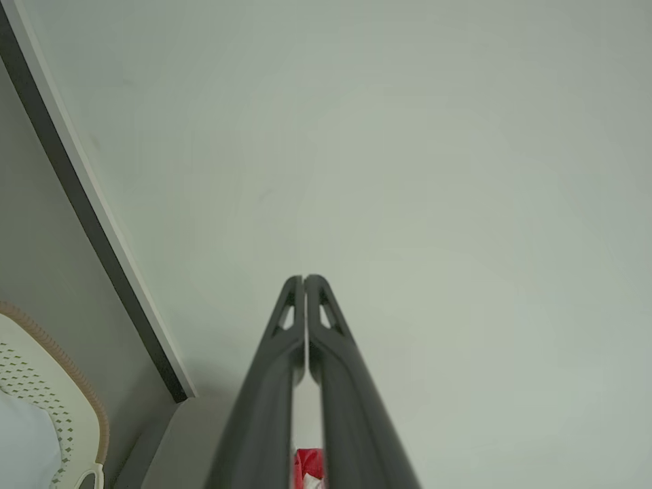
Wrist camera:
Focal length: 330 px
The spot at (x=612, y=243) vs the spot at (x=319, y=45): how much deeper into the scene is the first?
Options: 13.4 centimeters | 8.6 centimeters
Answer: 13.4 centimeters
Find the distance between the spot at (x=278, y=72) and the camera.
Options: 24.9 centimeters | 12.3 centimeters | 102.6 centimeters | 50.5 centimeters
Answer: 50.5 centimeters
For this image, determine the depth of the spot at (x=80, y=83).
Options: 50.7 centimeters | 32.7 centimeters | 78.6 centimeters | 21.1 centimeters
Answer: 50.7 centimeters
Give the depth of the spot at (x=318, y=188) relative to the camera.
Options: 32.4 centimeters | 58.8 centimeters
Answer: 58.8 centimeters
From where this photo was taken, how far away is the spot at (x=45, y=303)?
Options: 6.5 centimeters | 25.7 centimeters | 50.8 centimeters | 13.0 centimeters
Answer: 50.8 centimeters
Is the spot at (x=389, y=271) at less than 200 centimeters from the camera?
Options: No | Yes
Answer: Yes
